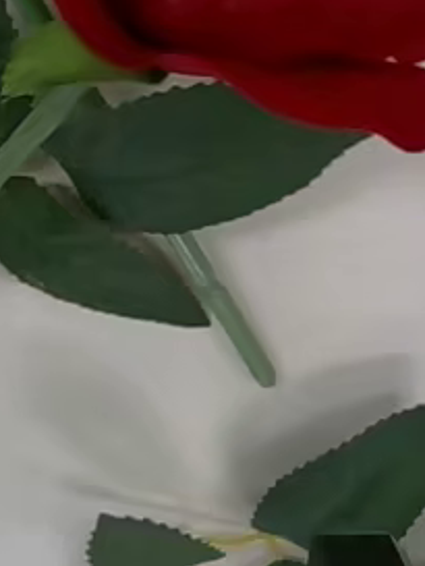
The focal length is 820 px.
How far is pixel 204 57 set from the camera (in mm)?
101

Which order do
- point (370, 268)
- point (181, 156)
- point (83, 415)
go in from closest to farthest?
1. point (181, 156)
2. point (370, 268)
3. point (83, 415)

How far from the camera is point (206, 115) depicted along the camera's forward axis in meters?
0.156

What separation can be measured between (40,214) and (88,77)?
8.5cm

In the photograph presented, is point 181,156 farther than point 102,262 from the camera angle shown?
No

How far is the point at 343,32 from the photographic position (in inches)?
3.85

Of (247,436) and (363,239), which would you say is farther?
(247,436)

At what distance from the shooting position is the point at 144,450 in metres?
0.222

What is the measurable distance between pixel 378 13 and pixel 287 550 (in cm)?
17.0

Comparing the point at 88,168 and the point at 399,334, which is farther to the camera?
the point at 399,334

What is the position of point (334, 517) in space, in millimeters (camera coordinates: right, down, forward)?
(28, 55, 211)

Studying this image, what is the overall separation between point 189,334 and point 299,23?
0.116 meters

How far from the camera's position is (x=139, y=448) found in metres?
0.221

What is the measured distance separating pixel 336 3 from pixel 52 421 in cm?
15.5

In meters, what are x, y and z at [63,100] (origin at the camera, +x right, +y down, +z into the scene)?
(-0.030, -0.036, 0.159)

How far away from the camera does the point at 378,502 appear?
0.211 meters

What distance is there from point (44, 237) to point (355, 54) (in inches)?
4.08

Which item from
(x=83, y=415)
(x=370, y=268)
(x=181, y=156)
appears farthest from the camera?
(x=83, y=415)

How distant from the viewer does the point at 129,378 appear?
0.691 ft

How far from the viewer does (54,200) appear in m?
0.180

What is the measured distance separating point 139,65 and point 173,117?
0.186 feet

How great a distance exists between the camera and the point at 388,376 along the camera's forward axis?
0.202m

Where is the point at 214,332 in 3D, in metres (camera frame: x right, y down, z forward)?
(0.000, 0.011, 0.201)
